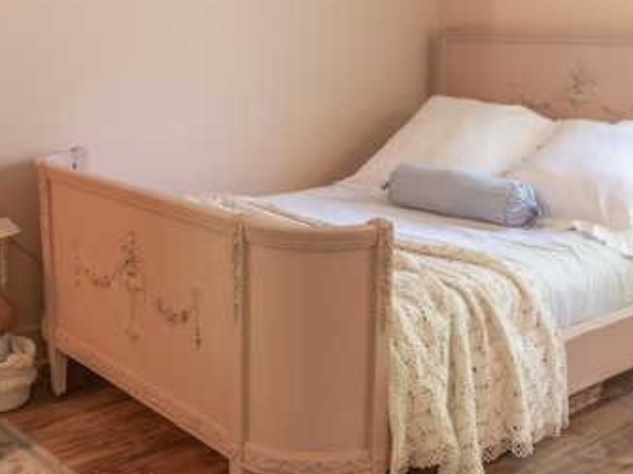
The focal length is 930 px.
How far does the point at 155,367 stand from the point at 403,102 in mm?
2275

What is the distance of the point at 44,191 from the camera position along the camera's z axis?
307 cm

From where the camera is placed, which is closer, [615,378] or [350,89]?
[615,378]

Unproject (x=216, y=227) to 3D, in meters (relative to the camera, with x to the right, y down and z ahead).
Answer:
(-0.25, -0.02, 2.30)

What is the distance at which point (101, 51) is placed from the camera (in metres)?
3.39

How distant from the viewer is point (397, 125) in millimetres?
4510

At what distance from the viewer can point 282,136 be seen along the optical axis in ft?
13.3

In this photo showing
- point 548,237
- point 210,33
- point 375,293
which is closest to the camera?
point 375,293

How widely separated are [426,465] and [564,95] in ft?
7.37

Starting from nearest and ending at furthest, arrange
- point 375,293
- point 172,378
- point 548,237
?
point 375,293, point 172,378, point 548,237

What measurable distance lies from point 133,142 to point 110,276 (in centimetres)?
87

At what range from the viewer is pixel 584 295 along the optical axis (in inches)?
113

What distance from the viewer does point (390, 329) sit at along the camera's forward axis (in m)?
2.27

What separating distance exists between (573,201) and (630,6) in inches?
45.2

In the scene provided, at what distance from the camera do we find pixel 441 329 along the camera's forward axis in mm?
2416

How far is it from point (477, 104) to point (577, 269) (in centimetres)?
132

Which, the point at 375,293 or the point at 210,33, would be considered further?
the point at 210,33

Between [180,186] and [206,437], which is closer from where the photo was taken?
[206,437]

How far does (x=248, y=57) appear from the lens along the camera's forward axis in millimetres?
3841

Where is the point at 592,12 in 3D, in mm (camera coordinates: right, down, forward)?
(1198, -978, 4008)

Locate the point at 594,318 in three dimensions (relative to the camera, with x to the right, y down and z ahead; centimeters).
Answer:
(86, 25, 292)

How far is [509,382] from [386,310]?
55 centimetres

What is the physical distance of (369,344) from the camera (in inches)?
87.4
